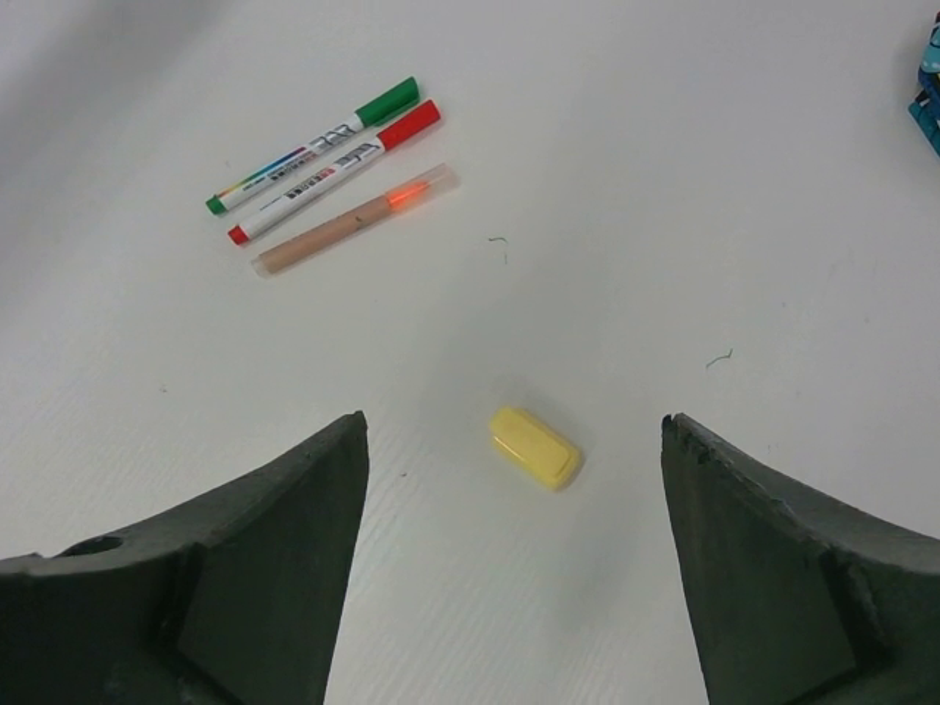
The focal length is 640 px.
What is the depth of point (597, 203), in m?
0.36
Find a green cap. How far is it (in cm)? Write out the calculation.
Position in the image: (400, 99)
Opposite edges: (362, 121), (417, 87)
Size in the image = √((417 − 362)² + (121 − 87)²) = 65 px
True size ≈ 3.9 cm
Distance from the camera = focal length × true size / size in the image = 640 × 3.9 / 65 = 38.4 cm
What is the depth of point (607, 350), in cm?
33.2
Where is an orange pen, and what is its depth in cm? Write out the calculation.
Position in the image: (434, 182)
Opposite edges: (257, 269), (453, 172)
Size in the image = √((453 − 257)² + (269 − 172)²) = 219 px
True size ≈ 12.0 cm
Distance from the camera = focal length × true size / size in the image = 640 × 12.0 / 219 = 35.1 cm
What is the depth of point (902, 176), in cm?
36.6
